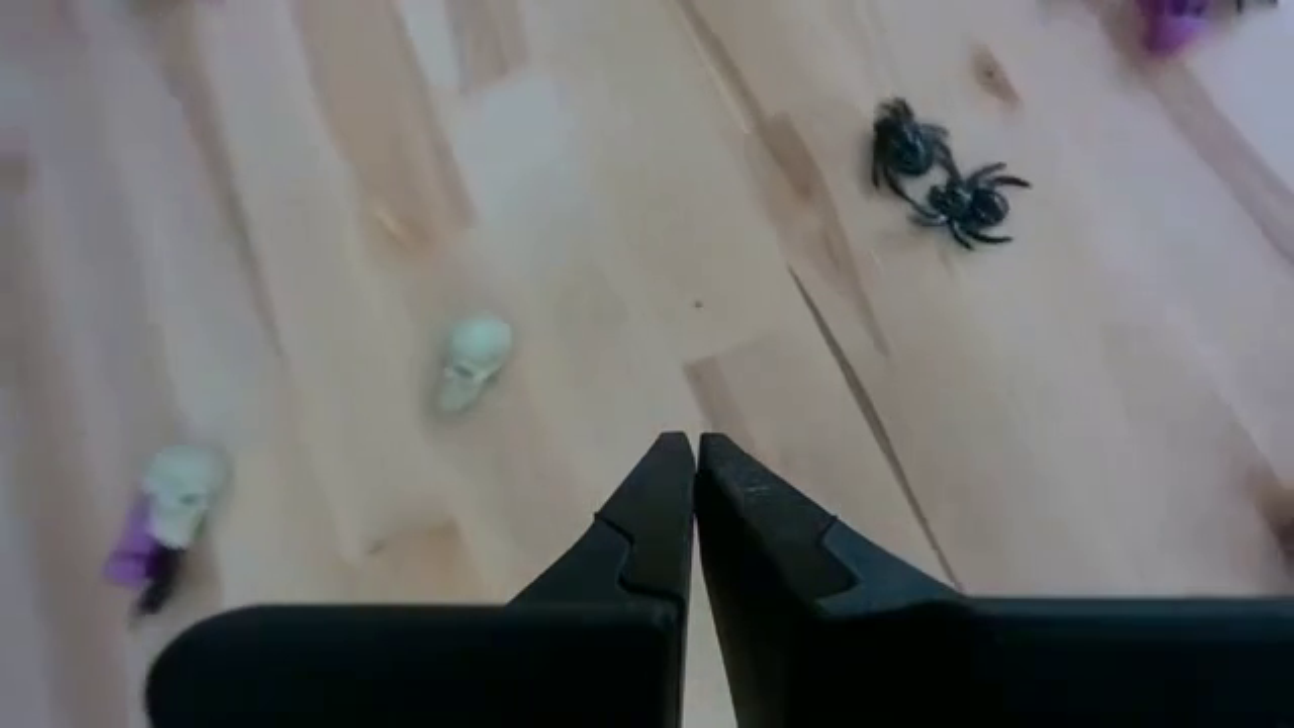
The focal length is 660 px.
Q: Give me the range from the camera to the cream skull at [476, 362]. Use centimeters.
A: Around 20.8 centimeters.
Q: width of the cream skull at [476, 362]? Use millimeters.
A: 18 millimeters or so.
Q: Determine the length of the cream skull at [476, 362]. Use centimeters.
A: It's 3.2 centimeters long.
